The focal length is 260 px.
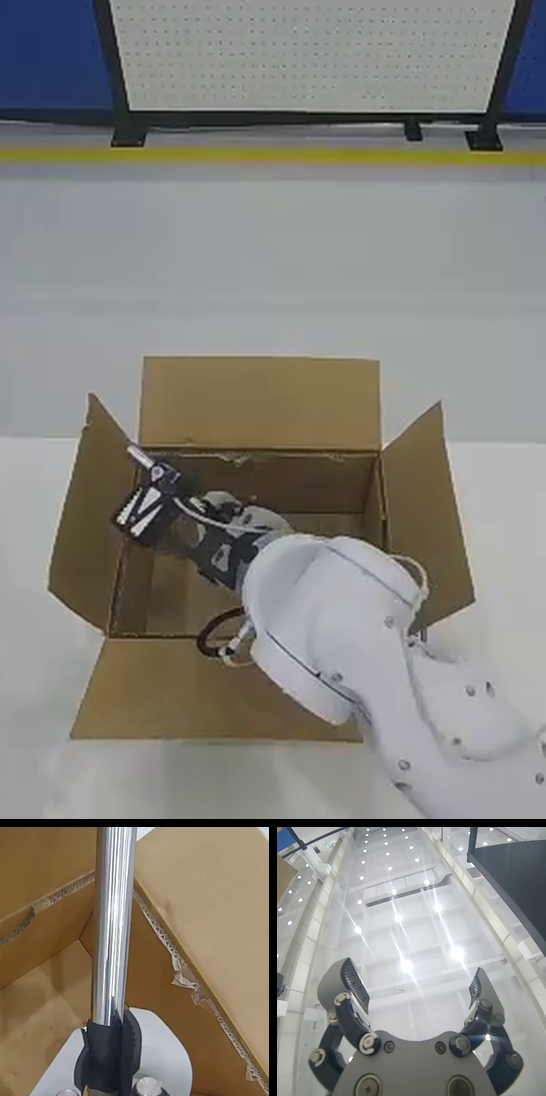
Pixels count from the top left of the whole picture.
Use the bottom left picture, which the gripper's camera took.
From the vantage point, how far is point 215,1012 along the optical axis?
0.26 m

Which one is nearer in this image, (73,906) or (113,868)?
(113,868)

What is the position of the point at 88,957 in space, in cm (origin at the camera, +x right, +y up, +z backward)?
(-6.8, 0.1, -38.0)

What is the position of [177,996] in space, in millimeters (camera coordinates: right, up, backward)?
(46, -42, -289)

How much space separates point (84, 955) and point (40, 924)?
0.13 m

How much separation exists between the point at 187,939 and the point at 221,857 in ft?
0.27

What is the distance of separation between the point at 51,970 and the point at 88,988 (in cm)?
5.6

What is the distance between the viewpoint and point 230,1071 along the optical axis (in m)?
0.29

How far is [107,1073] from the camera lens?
0.11m

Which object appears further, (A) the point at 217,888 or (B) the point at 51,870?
(A) the point at 217,888

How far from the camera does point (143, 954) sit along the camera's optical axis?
0.962ft

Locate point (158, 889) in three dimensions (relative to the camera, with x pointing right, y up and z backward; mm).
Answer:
(21, 63, -260)

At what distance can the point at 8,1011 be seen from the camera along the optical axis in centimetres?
31.5

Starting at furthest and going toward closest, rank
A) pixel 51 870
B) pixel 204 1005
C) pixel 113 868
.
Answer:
pixel 204 1005, pixel 51 870, pixel 113 868

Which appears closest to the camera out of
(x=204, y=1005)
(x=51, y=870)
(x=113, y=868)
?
(x=113, y=868)

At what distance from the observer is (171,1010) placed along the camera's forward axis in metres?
0.31

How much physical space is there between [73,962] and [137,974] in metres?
0.10

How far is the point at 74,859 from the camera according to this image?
0.22 m

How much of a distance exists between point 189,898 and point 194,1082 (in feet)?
0.84

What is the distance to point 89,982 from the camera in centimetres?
36.8

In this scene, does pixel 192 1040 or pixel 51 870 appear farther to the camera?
pixel 192 1040

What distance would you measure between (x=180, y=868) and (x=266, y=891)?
0.276ft

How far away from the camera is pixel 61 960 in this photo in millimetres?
364
